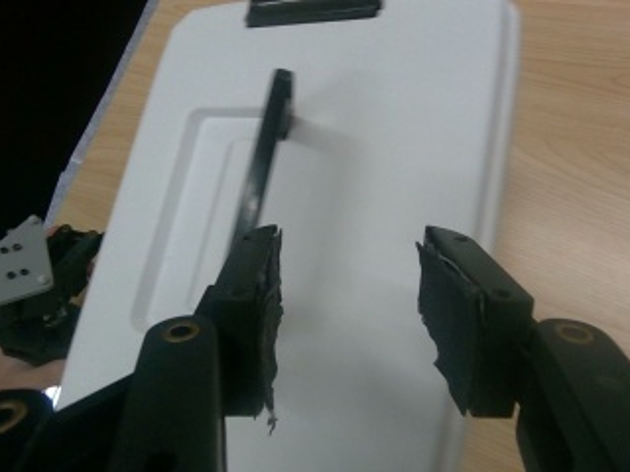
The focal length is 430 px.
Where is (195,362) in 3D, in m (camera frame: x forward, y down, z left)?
(0.065, 0.019, 0.018)

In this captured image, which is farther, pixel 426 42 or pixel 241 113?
pixel 241 113

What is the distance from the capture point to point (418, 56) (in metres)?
0.17

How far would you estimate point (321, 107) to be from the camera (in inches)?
7.25

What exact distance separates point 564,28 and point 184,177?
0.28 metres

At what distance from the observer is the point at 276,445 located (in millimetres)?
157

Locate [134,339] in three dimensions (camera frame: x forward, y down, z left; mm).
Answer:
(198, 48, 83)

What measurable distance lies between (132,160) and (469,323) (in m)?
0.20

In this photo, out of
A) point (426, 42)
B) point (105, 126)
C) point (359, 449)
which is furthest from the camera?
point (105, 126)

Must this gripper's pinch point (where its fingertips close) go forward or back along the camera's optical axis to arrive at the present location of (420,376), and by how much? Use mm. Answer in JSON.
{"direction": "forward", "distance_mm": 31}

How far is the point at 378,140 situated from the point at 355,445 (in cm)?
11.3

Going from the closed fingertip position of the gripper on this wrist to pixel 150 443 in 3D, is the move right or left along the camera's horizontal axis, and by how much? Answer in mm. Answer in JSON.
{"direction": "left", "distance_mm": 29}

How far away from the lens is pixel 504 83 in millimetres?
160

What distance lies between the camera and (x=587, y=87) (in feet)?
0.92

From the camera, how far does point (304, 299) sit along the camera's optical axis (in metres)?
0.17

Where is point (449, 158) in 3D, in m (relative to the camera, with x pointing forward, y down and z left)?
(0.157, -0.029, -0.050)

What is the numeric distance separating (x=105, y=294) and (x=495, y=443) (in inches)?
9.28

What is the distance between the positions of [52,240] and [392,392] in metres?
0.31

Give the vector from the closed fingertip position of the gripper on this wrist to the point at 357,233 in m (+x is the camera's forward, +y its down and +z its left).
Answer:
(0.052, -0.008, -0.008)

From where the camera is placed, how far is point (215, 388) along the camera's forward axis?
0.198 feet

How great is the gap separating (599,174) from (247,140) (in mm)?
219

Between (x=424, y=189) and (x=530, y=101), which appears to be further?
(x=530, y=101)

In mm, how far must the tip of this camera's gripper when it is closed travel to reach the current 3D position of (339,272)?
52

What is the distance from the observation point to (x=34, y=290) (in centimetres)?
26.1

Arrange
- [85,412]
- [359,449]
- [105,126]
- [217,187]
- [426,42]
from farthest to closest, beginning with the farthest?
[105,126]
[217,187]
[426,42]
[359,449]
[85,412]

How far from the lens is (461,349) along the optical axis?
83 millimetres

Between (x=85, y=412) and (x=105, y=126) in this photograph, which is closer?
(x=85, y=412)
